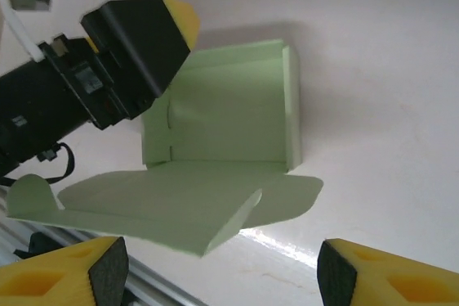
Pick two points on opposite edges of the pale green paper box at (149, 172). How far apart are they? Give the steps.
True span ~ 21.3 cm
Opposite edges: (32, 221), (299, 112)
Span in the image = sqrt((299 - 32)**2 + (221 - 112)**2) = 288 px
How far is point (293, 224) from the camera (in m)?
0.299
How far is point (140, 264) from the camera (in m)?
0.388
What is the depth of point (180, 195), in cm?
21.2
